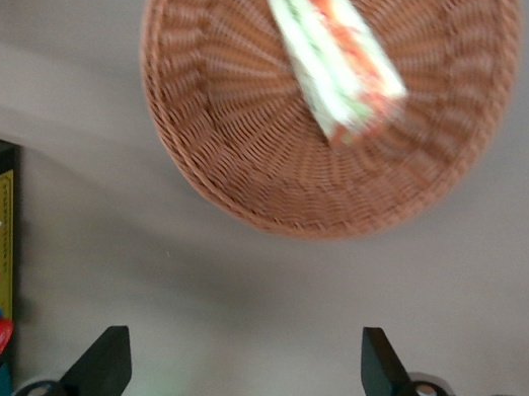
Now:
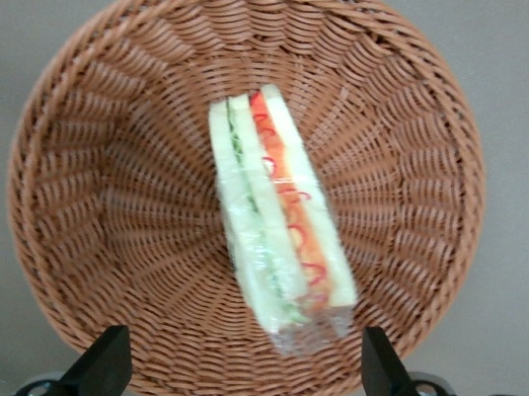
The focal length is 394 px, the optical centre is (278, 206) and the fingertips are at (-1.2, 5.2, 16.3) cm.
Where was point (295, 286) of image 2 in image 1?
[354, 87]
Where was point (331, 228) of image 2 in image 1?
[378, 48]
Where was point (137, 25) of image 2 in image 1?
out of view
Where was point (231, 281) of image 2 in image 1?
[314, 135]
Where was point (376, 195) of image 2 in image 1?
[424, 35]
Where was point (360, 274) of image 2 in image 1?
[422, 110]
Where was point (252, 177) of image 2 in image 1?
[311, 31]
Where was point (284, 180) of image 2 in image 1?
[336, 25]
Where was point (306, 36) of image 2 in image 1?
out of view
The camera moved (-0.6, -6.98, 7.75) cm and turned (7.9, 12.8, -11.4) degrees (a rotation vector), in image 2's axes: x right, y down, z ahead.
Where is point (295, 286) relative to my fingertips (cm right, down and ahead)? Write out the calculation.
Match in image 1: (354, 87)
Lens distortion: small
Without the rotation = (354, 87) rotated by (-7.9, -12.8, 11.4) degrees = (280, 154)
Parallax in y = 154 − 286 = -132 px
Pixels from centre = 154 − 206 = -52 px
Depth = (focal length × move down − pixels from centre × move ahead) / parallax = (394 × (-6.98) − (-52) × 7.75) / (-132) = (-2750.12 − (-403)) / (-132) = -2347.12 / (-132) = 17.8 cm
Right of the camera = (x − centre x) × depth / focal length = (295 − 278) × 17.8 / 394 = 0.8 cm
Down from the camera = (y − centre y) × depth / focal length = (286 − 206) × 17.8 / 394 = 3.6 cm
Offset = (right, down, depth) − fingertips = (0.8, 3.6, 17.8) − (-1.2, 5.2, 16.3) = (2.0, -1.6, 1.5) cm
Would the fingertips close on that exact spot? no
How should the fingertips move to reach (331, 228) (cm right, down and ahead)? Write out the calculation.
Match in image 1: (378, 48)
Lens distortion: small
Without the rotation = (378, 48) rotated by (-7.9, -12.8, 11.4) degrees = (308, 125)
Parallax in y = 125 − 228 = -103 px
Pixels from centre = 125 − 206 = -81 px
Depth = (focal length × move down − pixels from centre × move ahead) / parallax = (394 × (-6.98) − (-81) × 7.75) / (-103) = (-2750.12 − (-627.75)) / (-103) = -2122.37 / (-103) = 20.6 cm
Right of the camera = (x − centre x) × depth / focal length = (331 − 278) × 20.6 / 394 = 2.8 cm
Down from the camera = (y − centre y) × depth / focal length = (228 − 206) × 20.6 / 394 = 1.2 cm
Offset = (right, down, depth) − fingertips = (2.8, 1.2, 20.6) − (-1.2, 5.2, 16.3) = (4.0, -4.0, 4.3) cm
Would the fingertips close on that exact spot? no
